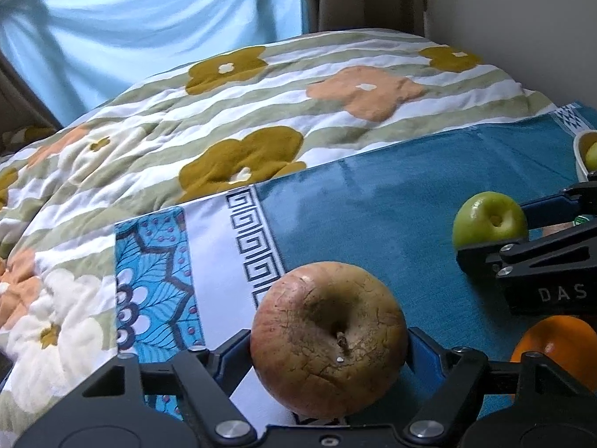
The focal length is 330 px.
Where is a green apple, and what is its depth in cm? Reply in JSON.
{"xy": [490, 216], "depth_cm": 18.2}
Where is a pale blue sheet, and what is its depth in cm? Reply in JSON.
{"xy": [124, 19], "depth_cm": 84.4}
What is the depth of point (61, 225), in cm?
55.5
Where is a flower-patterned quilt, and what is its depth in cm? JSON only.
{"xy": [243, 116], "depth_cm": 68.5}
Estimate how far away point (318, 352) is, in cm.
12.0
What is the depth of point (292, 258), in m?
0.23
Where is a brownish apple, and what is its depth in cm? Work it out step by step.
Pixel: (329, 341)
Opposite edges: (262, 384), (392, 295)
Size in the image = √((392 − 262)² + (384 − 295)²) = 158 px
True size ≈ 6.5 cm
Depth = focal length × true size ÷ size in the image = 330 × 6.5 ÷ 158 = 13.6 cm
